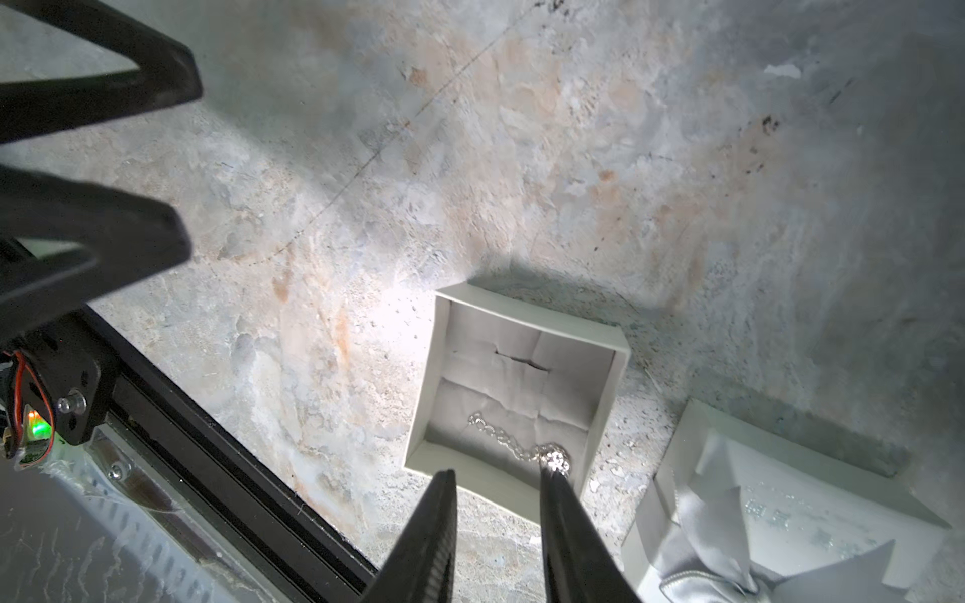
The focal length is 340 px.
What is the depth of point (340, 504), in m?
0.190
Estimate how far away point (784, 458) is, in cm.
11.6
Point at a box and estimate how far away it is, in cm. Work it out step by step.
Location: (531, 365)
Edge pixels: (483, 496), (538, 306)
Size in the image = √((538 − 483)² + (496 − 306)²) = 198 px
True size ≈ 8.6 cm
Distance = focal length × true size ÷ size in the image = 340 × 8.6 ÷ 198 = 14.8 cm
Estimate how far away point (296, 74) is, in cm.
16.5
